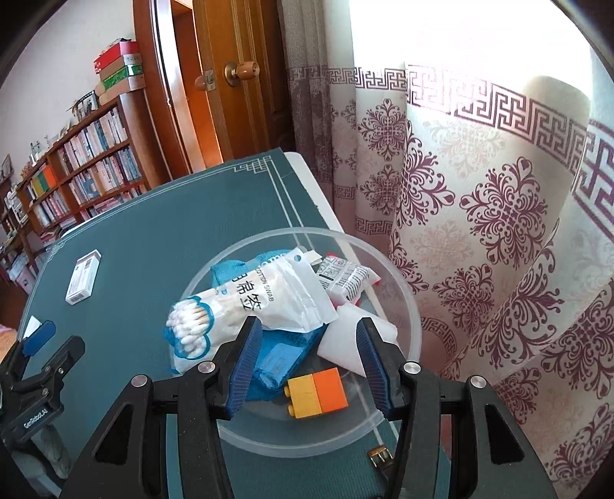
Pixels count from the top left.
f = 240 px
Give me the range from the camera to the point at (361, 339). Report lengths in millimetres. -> 105mm
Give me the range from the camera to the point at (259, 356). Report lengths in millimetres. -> 163mm
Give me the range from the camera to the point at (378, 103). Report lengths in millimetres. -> 388mm
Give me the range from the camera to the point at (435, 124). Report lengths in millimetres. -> 184mm
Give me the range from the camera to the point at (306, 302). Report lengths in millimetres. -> 173mm
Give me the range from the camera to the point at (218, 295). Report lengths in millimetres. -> 158mm
